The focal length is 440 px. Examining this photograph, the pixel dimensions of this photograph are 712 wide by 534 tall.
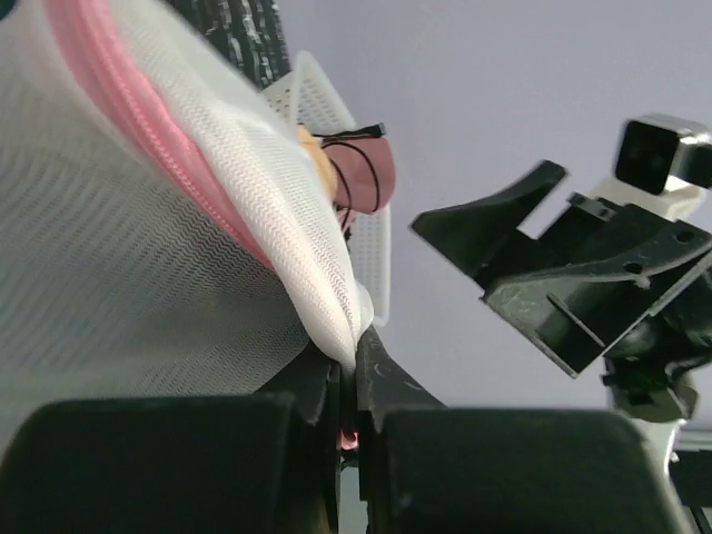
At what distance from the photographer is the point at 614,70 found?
24.19 inches

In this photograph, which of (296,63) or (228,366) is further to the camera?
(296,63)

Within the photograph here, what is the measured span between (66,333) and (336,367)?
105mm

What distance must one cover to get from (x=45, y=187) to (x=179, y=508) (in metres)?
0.130

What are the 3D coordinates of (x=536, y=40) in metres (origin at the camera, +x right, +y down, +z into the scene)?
(0.259, -0.334, 0.622)

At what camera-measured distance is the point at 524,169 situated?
70.1cm

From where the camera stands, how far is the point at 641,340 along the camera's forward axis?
1.046 feet

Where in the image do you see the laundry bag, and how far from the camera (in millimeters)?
(134, 256), 140 millimeters

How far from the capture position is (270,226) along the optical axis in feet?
0.329

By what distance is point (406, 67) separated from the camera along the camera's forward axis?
680mm

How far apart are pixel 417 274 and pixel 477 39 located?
40.1 centimetres

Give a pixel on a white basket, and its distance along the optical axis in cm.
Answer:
(317, 95), 53.0 cm

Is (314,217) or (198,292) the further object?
(198,292)

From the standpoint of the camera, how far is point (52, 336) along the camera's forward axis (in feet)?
0.476

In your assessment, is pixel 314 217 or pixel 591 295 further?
pixel 591 295

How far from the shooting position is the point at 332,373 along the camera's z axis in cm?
9.6

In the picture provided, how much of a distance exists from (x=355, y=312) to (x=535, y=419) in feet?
0.280

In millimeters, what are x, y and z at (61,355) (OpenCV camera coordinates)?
(-102, 29, 148)

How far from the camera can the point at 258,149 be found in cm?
11.1
